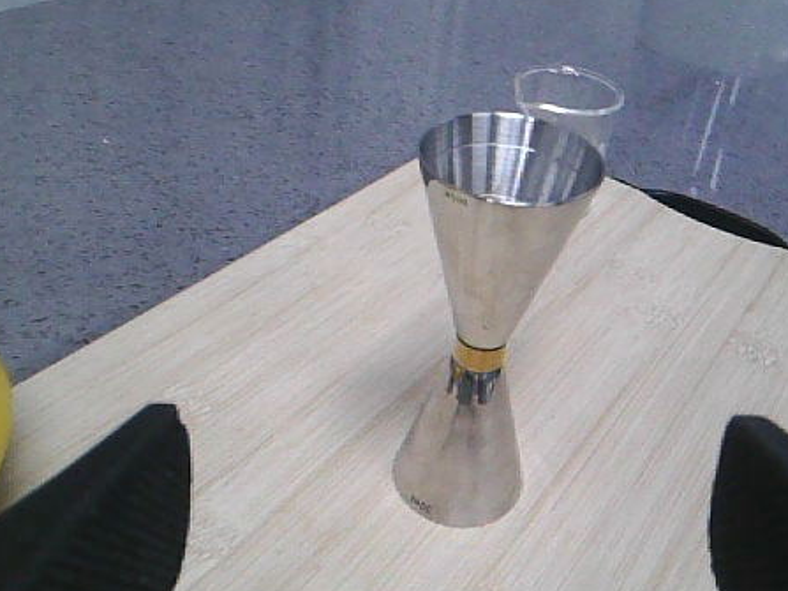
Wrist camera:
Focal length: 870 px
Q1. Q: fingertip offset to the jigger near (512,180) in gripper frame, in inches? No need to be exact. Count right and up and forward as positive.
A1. [1, 0, 5]

